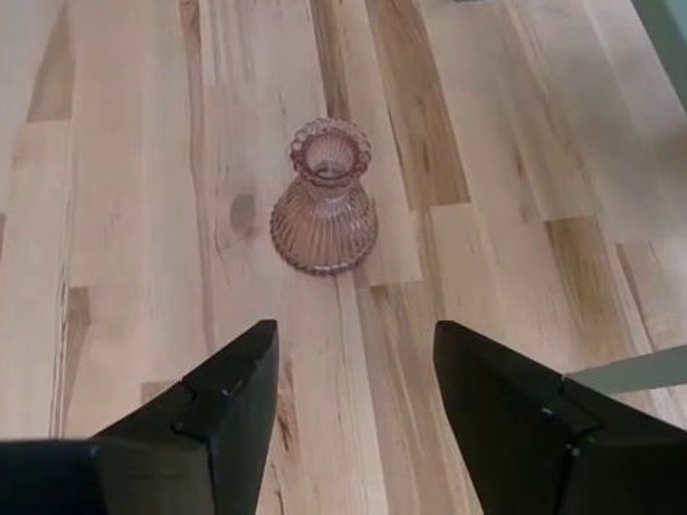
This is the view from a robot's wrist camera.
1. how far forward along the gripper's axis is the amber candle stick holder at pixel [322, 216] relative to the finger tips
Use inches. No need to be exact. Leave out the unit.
6
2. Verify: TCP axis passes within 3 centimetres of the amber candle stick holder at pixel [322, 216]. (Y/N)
Y.
